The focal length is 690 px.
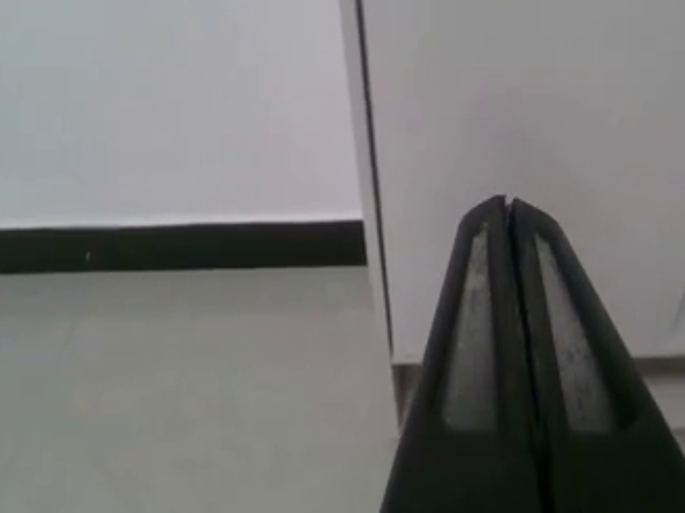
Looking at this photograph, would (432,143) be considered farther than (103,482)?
No

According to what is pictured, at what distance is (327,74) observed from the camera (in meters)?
0.684

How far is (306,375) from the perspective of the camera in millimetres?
742

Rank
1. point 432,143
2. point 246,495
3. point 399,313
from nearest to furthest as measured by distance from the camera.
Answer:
point 432,143, point 399,313, point 246,495

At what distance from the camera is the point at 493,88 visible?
384mm

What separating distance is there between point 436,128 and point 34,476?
1.760ft

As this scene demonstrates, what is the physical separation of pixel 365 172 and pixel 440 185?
49mm

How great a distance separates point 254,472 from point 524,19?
1.609ft

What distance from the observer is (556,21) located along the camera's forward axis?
356mm

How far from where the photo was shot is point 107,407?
2.459 feet

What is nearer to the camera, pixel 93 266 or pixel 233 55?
pixel 233 55

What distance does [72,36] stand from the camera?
2.254ft

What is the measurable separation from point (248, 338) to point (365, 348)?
0.131 metres

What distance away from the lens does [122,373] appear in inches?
30.61

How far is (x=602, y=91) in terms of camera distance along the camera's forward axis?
0.381 m

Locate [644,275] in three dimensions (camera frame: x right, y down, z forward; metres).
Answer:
(0.223, 0.014, 0.482)

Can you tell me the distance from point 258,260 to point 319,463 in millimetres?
273

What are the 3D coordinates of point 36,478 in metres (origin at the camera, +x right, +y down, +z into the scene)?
(-0.283, 0.209, 0.702)

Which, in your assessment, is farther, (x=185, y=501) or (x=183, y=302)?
(x=183, y=302)

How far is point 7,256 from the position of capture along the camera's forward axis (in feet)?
2.868

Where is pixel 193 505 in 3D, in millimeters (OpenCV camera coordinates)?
(-132, 227, 658)

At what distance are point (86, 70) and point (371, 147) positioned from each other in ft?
1.346

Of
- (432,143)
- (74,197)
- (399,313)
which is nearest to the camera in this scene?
(432,143)
